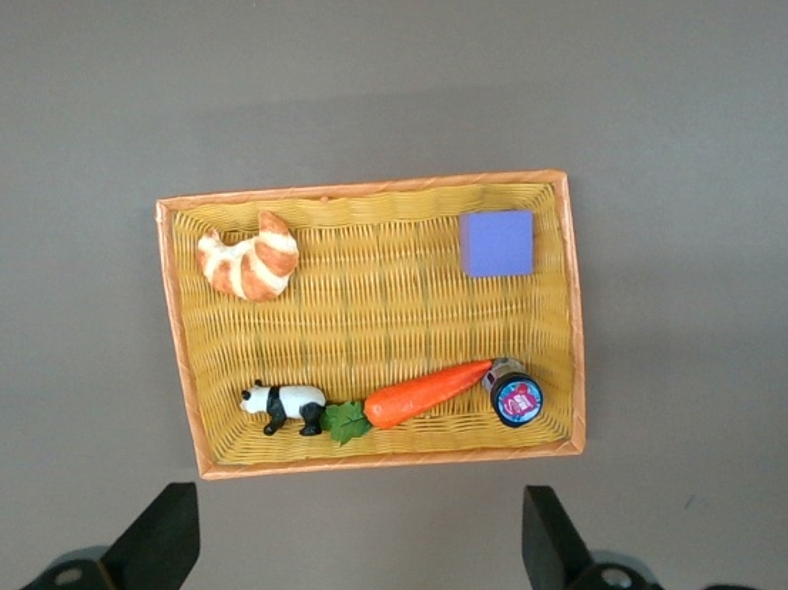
Question: If the frame were rotated by one half-turn, where would the toy panda seen at 281,402 sit relative to the purple block seen at 496,238, right or left?
Answer: right

Question: If a robot asked for the rightmost of the toy panda seen at 281,402 and the carrot seen at 408,399 picked the toy panda seen at 281,402, did it make a mistake?
Answer: yes

Question: Which side edge of the frame is the small jar seen at 515,392 farthest from: right or left?
Answer: left

Question: Suppose the carrot seen at 408,399 stays put and the croissant seen at 252,268 gets nudged toward it. Seen from the camera, does the croissant seen at 252,268 slide right or left?
Answer: right

Question: Would the claim 'the croissant seen at 252,268 sits to the left of the purple block seen at 496,238 from the camera's view' be accurate?
Answer: yes

Question: Scanning this photo from bottom to top, which do you reach first, the purple block seen at 496,238 or the toy panda seen at 281,402?
Answer: the toy panda

